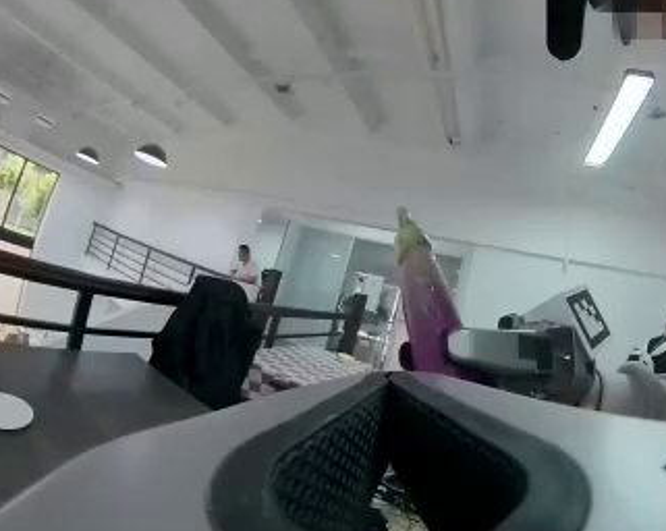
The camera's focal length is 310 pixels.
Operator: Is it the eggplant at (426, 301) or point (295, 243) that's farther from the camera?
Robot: Point (295, 243).
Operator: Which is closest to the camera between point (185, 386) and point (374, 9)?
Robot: Point (185, 386).
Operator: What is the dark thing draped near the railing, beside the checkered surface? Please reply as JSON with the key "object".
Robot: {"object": "black jacket"}
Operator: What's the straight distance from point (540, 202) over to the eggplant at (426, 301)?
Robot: 3.76m.
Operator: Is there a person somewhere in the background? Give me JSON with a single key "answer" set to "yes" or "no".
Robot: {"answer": "yes"}
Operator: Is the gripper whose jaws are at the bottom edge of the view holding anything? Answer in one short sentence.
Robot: No, nothing can be seen held between its dark textured jaws.
